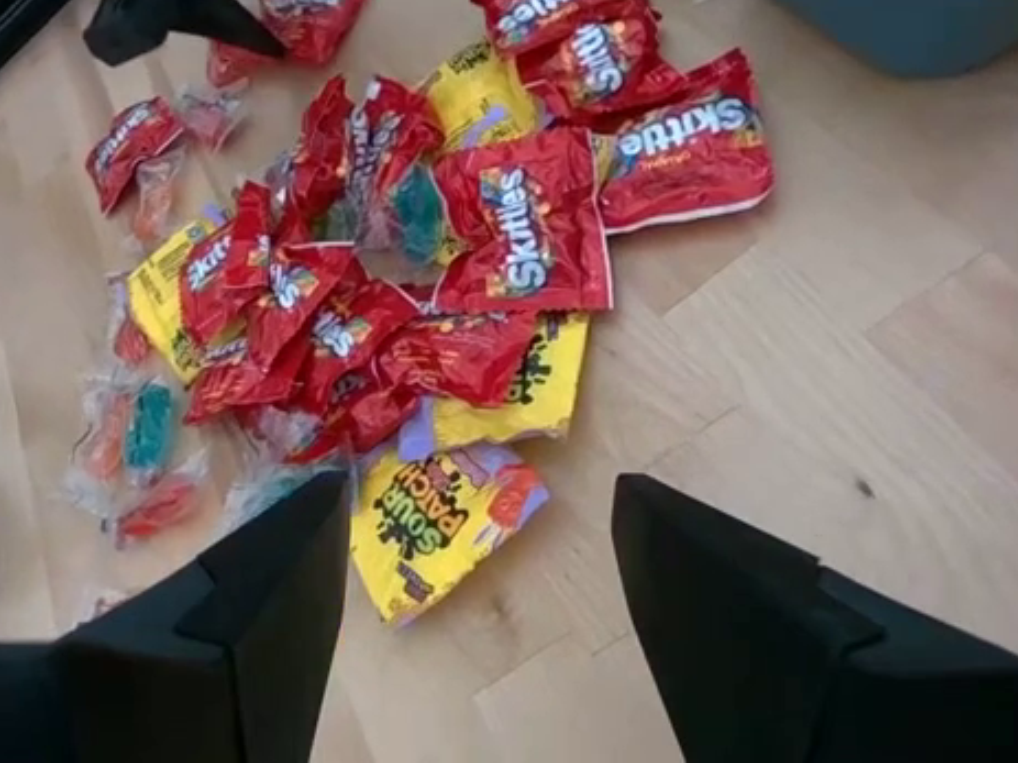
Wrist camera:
Is the horizontal gap from the teal bin at column 922, row 23 to the left edge bigger than half the image width?

yes

A lid slides in horizontally and hides the red packet at column 691, row 166 only after hiding the yellow packet at column 447, row 506. From which side of the image does it enter: left or right?

left

Which edge should a side-to-side scan start from, right or left, if the red packet at column 691, row 166 is meant to come after the yellow packet at column 447, row 506?

left

